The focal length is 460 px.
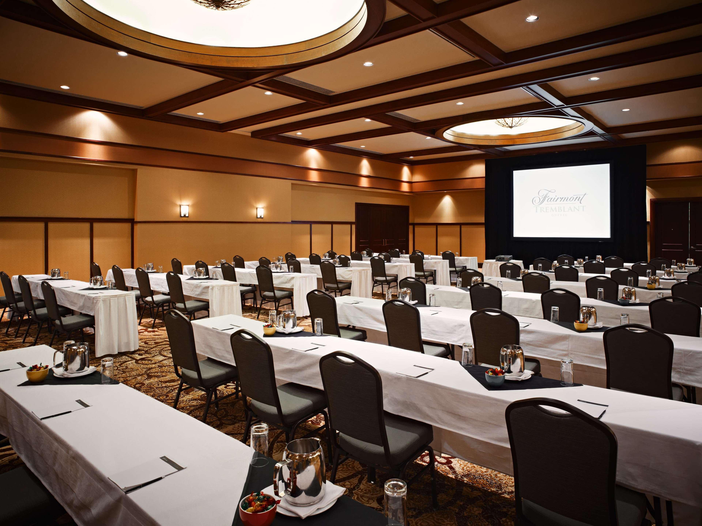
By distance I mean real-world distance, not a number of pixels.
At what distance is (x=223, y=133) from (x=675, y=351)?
11234 millimetres

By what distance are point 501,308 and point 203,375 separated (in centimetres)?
390

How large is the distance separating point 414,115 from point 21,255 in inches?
345

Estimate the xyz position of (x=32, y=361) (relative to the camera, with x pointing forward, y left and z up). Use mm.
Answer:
(3168, 2190, -679)

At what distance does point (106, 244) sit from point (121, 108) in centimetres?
303

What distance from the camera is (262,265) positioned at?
28.8 ft

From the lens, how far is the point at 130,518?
1604 millimetres

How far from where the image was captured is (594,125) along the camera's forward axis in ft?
35.3

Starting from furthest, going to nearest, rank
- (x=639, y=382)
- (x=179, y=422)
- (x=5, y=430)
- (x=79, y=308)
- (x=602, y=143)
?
(x=602, y=143) > (x=79, y=308) > (x=639, y=382) > (x=5, y=430) > (x=179, y=422)

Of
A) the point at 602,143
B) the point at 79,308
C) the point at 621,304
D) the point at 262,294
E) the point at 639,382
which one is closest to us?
the point at 639,382

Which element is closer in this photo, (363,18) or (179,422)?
(179,422)

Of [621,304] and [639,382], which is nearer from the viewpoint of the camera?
[639,382]

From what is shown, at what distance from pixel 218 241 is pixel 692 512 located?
454 inches

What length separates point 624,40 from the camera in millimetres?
5742

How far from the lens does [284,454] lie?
5.20 feet

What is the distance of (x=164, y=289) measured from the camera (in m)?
8.20

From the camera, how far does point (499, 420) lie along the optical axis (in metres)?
2.48

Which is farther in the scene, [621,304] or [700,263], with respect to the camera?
[700,263]

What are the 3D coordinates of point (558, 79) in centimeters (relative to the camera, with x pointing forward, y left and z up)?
(741, -334, 294)

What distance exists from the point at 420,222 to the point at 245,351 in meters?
17.2

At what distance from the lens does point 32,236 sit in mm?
9375

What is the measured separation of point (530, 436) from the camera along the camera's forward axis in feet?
6.25

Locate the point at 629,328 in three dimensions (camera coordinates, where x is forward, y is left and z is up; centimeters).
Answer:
(324, -195, -46)
